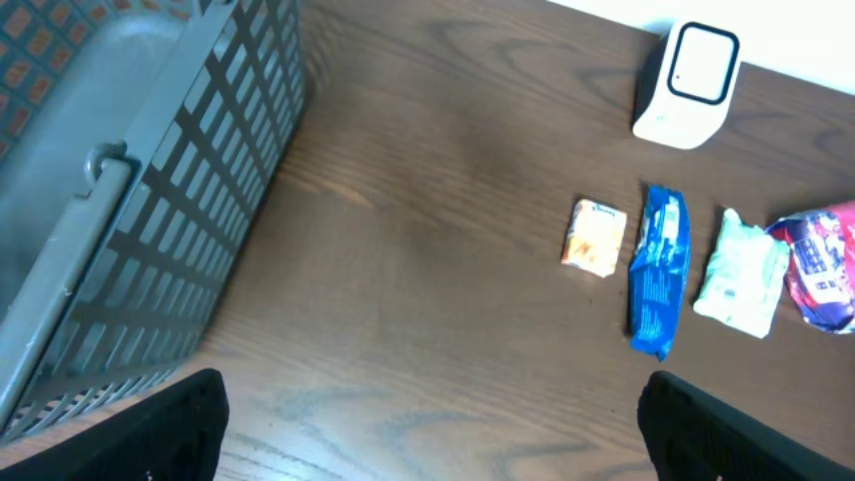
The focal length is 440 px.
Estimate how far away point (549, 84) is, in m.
0.55
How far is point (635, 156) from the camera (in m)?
0.53
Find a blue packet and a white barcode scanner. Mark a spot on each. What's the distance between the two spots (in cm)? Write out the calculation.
Blue packet: at (663, 251), depth: about 47.3 cm
White barcode scanner: at (690, 68), depth: about 48.3 cm
Difference across the image: about 20.8 cm
Depth difference = 48.3 - 47.3 = 1.0 cm
Total distance = sqrt(difference across the image^2 + depth difference^2) = sqrt(20.8^2 + 1.0^2) = 20.8 cm
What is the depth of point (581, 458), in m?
0.43
